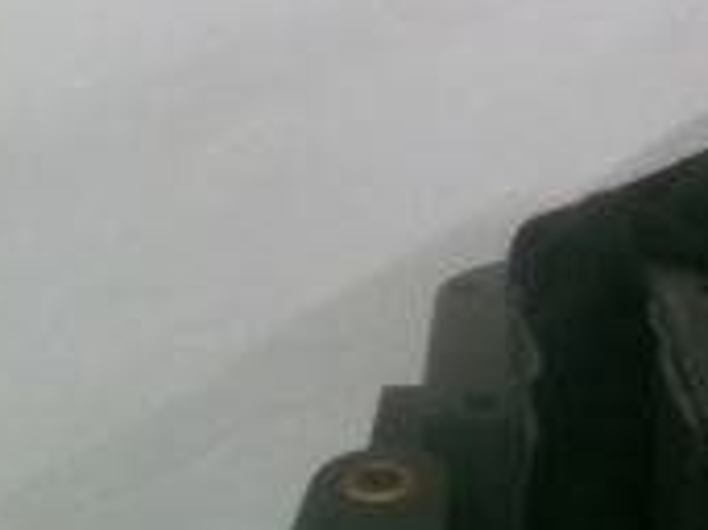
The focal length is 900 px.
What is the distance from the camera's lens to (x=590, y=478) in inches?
3.60

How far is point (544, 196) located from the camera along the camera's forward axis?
0.116 m

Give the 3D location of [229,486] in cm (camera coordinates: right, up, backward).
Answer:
(-1.4, -2.5, -10.4)

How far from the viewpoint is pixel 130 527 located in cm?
10.1

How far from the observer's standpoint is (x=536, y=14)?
0.483 ft

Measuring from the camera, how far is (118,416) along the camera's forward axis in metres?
0.108

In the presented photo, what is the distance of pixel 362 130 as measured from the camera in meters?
0.133

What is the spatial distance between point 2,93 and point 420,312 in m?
0.068

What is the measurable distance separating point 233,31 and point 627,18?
6.5 centimetres

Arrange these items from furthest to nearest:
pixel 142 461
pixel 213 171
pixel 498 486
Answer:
pixel 213 171 → pixel 142 461 → pixel 498 486

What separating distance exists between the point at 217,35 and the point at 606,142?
2.43 inches

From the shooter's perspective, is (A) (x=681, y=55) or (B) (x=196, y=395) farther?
(A) (x=681, y=55)

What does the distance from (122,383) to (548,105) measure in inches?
2.90

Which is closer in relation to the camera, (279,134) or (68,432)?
(68,432)

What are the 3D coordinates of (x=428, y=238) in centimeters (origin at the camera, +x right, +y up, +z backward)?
(1.1, 0.4, -12.3)

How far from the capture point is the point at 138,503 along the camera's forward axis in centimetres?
10.3

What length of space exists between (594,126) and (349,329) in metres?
0.051

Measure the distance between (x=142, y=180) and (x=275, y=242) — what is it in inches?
0.81

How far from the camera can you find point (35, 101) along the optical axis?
13.4 cm

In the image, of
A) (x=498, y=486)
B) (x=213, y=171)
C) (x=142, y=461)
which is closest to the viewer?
(x=498, y=486)

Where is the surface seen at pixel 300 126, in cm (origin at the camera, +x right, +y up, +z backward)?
(-0.7, 2.0, -13.3)

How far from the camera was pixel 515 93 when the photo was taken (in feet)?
0.451
